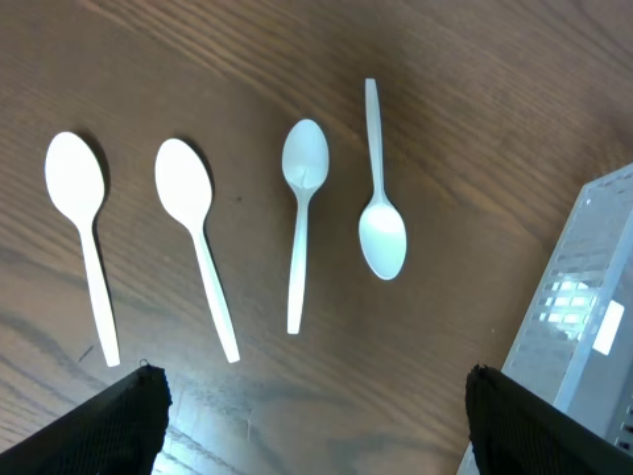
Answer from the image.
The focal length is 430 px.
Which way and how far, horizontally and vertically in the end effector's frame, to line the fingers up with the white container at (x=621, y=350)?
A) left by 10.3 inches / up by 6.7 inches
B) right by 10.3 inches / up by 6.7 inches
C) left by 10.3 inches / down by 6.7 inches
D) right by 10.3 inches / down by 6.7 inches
D) right by 10.3 inches / down by 6.7 inches
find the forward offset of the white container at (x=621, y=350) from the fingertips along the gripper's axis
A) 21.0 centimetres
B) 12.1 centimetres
A) 21.0 centimetres
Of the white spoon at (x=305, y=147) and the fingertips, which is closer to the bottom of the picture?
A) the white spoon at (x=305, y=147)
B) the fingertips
B) the fingertips
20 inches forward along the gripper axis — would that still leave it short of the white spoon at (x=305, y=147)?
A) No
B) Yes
A) No
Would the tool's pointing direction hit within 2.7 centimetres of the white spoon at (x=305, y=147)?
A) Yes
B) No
A) Yes
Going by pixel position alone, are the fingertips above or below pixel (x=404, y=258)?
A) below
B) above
A) below
